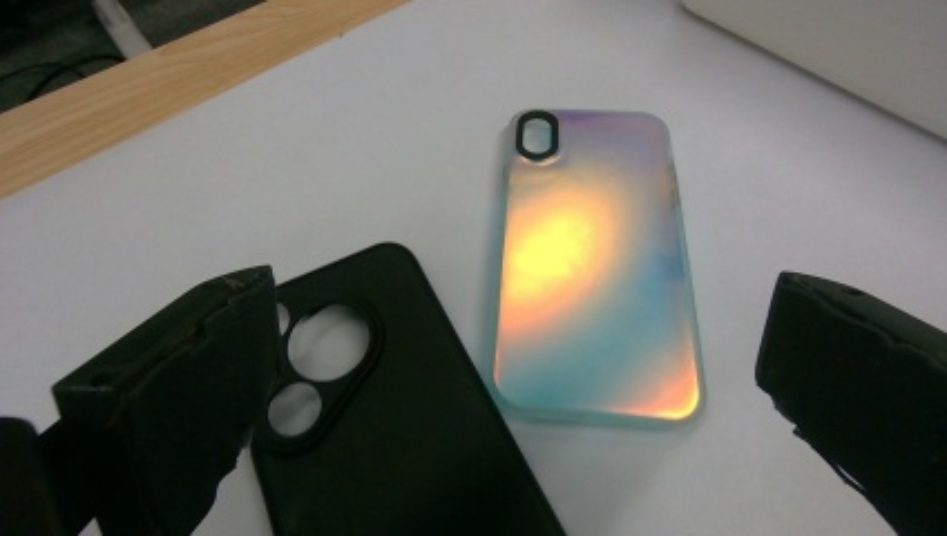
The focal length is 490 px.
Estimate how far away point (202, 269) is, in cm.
19.7
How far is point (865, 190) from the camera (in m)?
0.22
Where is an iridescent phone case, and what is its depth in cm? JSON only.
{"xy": [599, 302], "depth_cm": 18.8}
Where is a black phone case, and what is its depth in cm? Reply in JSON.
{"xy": [403, 425], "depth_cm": 15.6}
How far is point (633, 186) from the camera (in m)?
0.22
